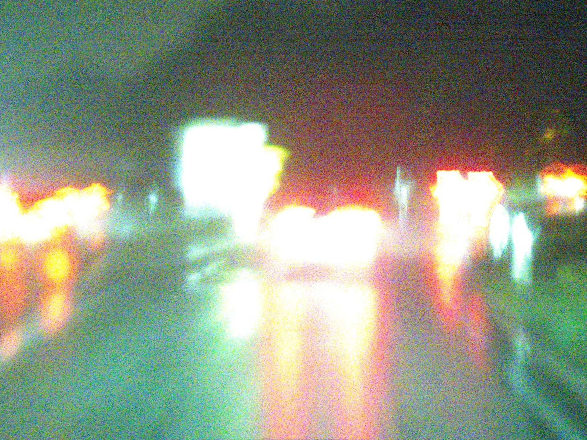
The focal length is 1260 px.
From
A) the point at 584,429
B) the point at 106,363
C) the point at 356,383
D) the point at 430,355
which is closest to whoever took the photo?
the point at 584,429

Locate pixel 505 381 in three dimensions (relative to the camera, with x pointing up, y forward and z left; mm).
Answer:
(-1298, 10193, -1716)

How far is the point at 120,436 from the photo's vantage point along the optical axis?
7.57m

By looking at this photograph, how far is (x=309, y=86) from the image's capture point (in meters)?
42.0

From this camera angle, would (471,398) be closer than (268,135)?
Yes

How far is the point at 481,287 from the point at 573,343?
25.2 ft

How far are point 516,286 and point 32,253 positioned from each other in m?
16.1

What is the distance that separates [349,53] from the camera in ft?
137

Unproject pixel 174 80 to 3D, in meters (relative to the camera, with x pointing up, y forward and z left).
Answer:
(4.62, 41.90, 3.99)

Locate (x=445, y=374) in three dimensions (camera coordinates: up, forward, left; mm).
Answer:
(-1252, 10293, -1239)

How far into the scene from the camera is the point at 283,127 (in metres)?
42.1

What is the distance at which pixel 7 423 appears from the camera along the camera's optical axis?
7.94m

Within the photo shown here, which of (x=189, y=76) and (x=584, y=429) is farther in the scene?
(x=189, y=76)

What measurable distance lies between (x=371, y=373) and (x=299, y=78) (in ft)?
105

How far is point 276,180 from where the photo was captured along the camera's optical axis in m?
42.2

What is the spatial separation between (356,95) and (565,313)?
91.7ft

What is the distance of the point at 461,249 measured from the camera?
47803mm

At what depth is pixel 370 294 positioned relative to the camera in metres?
21.0

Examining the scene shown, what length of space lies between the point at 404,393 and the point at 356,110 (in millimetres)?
33065

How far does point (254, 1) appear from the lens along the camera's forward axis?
41686mm

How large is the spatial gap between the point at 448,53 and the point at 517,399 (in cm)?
6075

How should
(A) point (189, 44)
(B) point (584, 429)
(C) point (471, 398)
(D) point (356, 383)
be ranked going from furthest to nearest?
1. (A) point (189, 44)
2. (D) point (356, 383)
3. (C) point (471, 398)
4. (B) point (584, 429)

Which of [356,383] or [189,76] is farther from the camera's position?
[189,76]
